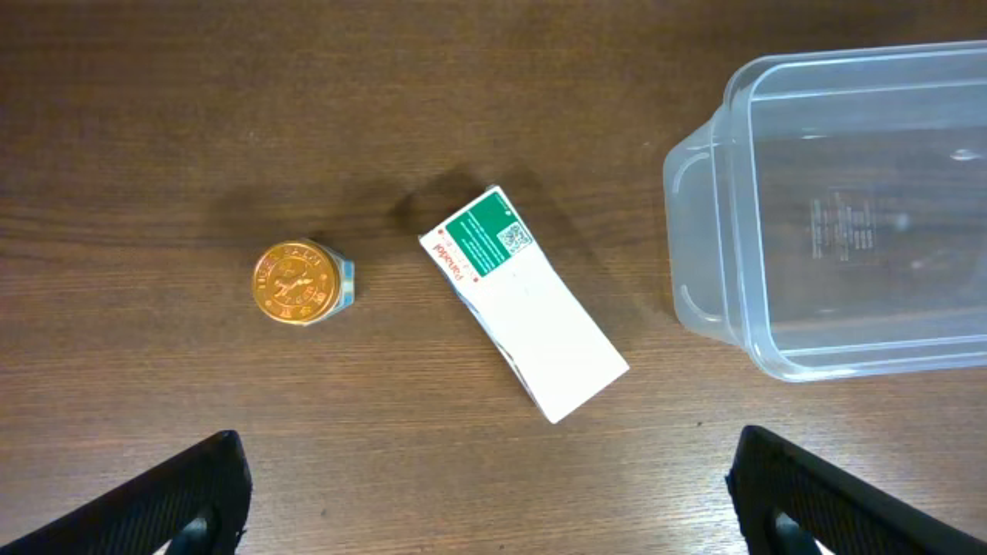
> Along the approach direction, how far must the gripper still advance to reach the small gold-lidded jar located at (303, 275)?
It's 5.5 inches.
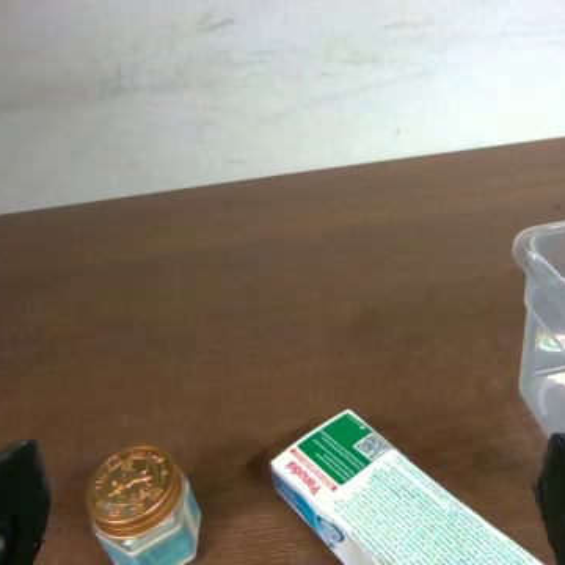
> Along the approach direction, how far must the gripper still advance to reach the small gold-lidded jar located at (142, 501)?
It's 3.1 inches.
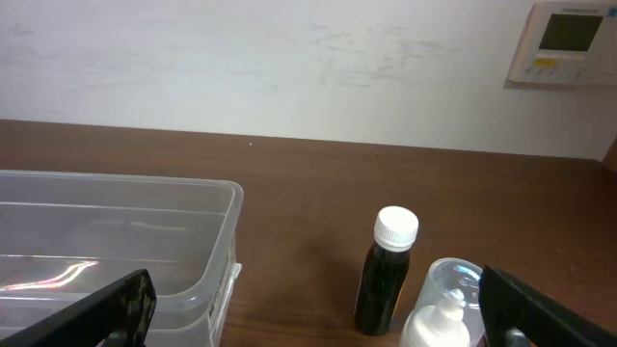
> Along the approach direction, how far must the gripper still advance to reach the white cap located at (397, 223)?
It's 4.6 inches.
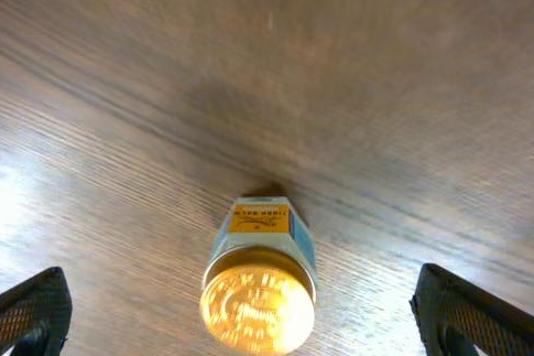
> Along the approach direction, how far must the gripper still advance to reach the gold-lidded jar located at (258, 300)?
It's 0.5 inches.
